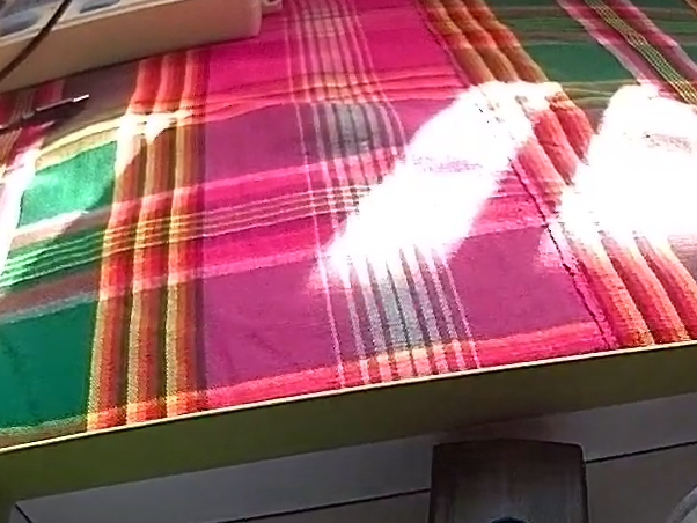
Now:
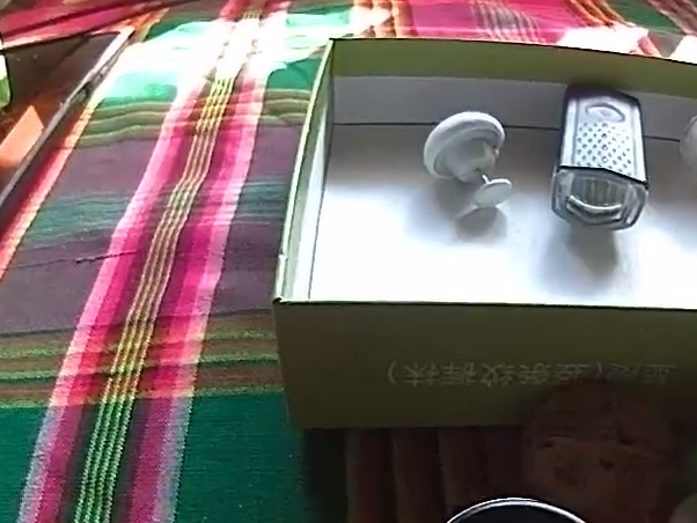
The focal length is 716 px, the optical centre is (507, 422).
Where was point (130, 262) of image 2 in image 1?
out of view
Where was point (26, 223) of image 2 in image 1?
out of view
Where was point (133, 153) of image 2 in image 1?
out of view
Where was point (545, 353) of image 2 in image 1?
out of view
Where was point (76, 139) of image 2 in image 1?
out of view
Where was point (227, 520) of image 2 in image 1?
out of view
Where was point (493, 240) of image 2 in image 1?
out of view
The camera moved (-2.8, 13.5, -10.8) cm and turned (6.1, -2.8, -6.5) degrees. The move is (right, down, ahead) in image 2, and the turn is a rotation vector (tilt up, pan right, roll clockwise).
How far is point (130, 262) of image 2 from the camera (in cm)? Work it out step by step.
Same point in image 1: out of view, so can't triangulate
Estimated depth ~ 18.2 cm
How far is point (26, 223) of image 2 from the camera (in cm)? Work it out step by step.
Same point in image 1: out of view, so can't triangulate
Estimated depth ~ 19.0 cm
